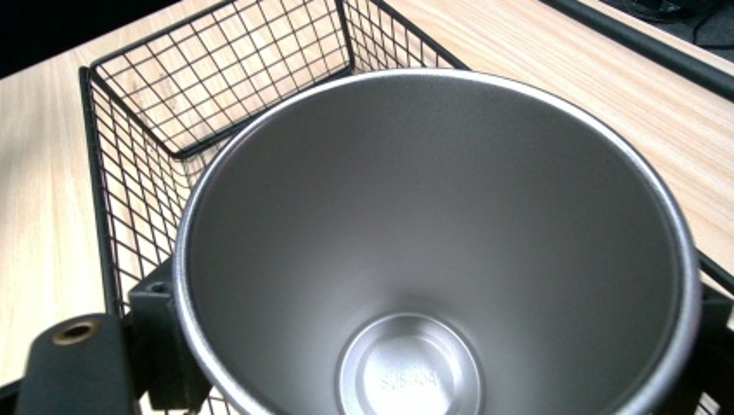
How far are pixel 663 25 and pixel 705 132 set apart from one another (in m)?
1.336

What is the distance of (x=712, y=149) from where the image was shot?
19.3cm

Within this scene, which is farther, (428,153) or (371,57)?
(371,57)

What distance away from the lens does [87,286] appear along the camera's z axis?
0.706 ft

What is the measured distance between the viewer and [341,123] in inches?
3.38

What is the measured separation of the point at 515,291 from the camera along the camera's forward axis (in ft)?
0.321

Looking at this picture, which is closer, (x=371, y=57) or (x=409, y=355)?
(x=409, y=355)

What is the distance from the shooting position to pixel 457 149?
0.090m

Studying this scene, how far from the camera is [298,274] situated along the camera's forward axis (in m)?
0.096

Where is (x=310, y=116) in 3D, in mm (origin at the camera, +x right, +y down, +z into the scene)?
(-12, -20, 82)

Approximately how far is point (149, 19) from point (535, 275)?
1.451 ft

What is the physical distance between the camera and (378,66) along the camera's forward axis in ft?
0.892

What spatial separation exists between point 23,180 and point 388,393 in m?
0.316

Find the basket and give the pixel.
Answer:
[130, 130]

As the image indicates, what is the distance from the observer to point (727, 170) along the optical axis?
0.186 m

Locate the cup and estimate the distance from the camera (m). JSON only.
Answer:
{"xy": [433, 260], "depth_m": 0.112}

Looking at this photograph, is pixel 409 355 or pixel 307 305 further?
pixel 409 355

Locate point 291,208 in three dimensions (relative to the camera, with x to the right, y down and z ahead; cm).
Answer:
(-1.7, 0.0, 8.9)

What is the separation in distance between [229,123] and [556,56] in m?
0.230
